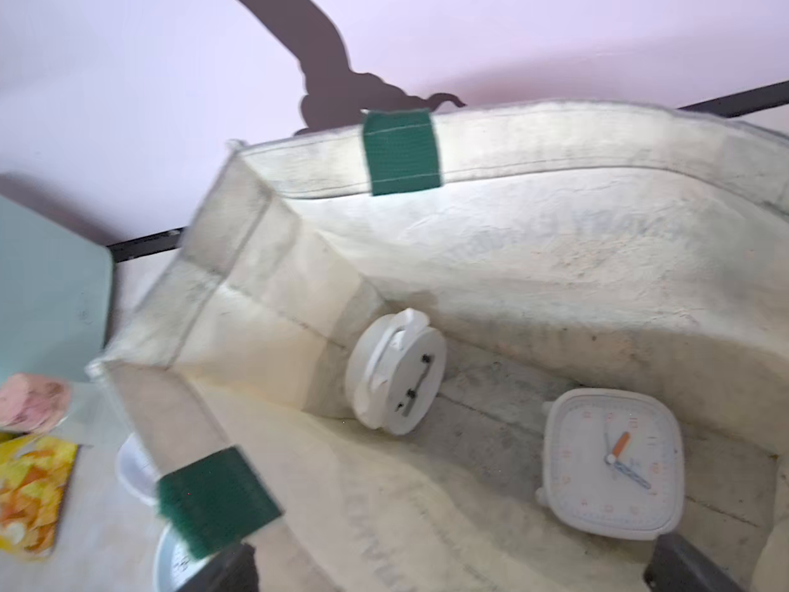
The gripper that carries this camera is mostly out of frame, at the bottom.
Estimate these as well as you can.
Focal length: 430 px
Figure out the three-component gripper-frame offset to the bag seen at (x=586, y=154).
=> right: 2.4 inches / up: 2.5 inches / forward: 5.8 inches
For the next grasp on the square white clock seen at (x=616, y=462), shift left or shift right?
=> right
In the photo, does the round white clock seen at (x=397, y=373) appear to the left of the hand? (yes/no)
=> yes
